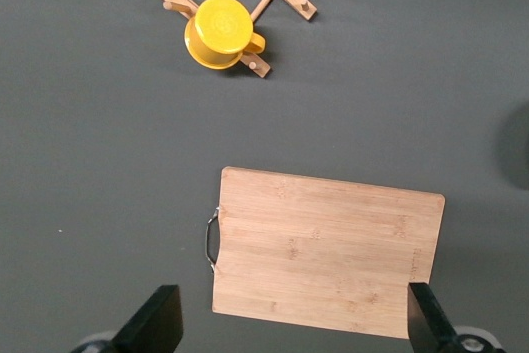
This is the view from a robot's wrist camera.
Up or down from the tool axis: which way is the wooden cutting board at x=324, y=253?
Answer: Down.
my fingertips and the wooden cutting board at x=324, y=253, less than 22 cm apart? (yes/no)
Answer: No.
